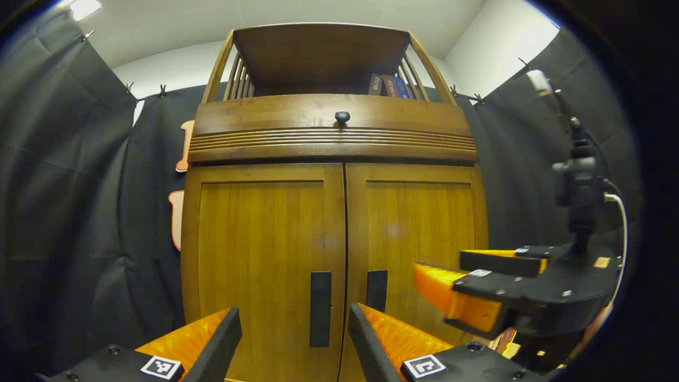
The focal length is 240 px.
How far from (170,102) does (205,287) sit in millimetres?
1231

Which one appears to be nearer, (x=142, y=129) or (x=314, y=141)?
(x=314, y=141)

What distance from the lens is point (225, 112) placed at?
40.4cm

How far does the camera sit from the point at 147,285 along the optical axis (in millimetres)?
694

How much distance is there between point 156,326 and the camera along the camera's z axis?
63.6 cm

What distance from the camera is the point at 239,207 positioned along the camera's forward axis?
14.12 inches

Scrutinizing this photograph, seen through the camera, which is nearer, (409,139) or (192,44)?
(409,139)

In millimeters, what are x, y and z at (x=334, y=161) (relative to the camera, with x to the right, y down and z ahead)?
(-8, -60, 403)

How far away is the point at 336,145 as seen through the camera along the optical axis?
40.2 centimetres

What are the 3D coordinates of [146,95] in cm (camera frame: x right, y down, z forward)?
(-120.6, -76.8, 99.7)

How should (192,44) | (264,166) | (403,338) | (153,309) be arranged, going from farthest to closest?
(192,44) → (153,309) → (264,166) → (403,338)

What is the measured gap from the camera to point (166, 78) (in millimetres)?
1583

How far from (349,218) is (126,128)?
1288 mm

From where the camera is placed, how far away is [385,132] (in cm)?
42.2

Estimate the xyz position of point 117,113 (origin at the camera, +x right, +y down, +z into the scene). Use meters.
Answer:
(-1.108, -0.507, 0.711)

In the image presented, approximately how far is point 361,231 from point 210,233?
257 mm

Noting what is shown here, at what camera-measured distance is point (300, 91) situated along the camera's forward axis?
901mm

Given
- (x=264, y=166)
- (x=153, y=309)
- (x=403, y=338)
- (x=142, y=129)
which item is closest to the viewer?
(x=403, y=338)

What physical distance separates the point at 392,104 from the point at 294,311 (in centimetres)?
48.1

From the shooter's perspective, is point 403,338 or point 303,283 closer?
point 403,338

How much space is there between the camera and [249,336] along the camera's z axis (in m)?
0.303

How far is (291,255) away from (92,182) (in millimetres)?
979

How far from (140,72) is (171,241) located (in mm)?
2558
